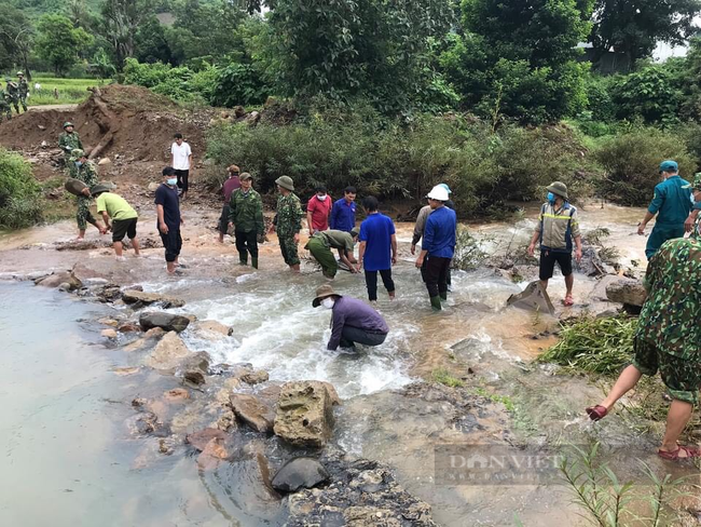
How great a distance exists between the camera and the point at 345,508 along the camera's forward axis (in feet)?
11.3

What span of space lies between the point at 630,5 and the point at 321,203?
28399mm

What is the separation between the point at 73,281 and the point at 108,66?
37527 millimetres

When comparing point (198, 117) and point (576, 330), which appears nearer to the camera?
point (576, 330)

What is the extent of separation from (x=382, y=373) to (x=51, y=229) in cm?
908

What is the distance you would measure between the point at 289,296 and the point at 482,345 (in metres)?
3.19

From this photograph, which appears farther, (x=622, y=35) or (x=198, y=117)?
(x=622, y=35)

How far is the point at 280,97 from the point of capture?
15930 mm

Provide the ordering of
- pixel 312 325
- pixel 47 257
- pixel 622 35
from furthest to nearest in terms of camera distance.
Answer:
pixel 622 35 → pixel 47 257 → pixel 312 325

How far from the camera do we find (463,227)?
33.3 ft

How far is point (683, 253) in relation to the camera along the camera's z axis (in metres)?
3.36

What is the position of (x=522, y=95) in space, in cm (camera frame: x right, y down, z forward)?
(641, -625, 1870)

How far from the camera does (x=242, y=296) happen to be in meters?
7.80

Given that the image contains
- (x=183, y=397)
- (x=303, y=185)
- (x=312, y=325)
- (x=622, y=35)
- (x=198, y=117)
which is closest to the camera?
(x=183, y=397)

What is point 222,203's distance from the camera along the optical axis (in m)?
13.4

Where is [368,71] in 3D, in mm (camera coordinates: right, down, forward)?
(546, -5879, 15422)

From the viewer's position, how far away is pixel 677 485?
3383 mm

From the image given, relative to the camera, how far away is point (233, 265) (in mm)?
9109

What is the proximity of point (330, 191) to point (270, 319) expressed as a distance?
6.33 m

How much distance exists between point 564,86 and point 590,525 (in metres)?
18.8

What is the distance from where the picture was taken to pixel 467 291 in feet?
26.6

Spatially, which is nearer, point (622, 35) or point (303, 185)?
point (303, 185)

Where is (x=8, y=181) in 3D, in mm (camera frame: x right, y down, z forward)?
(-7713, -1834, 11312)
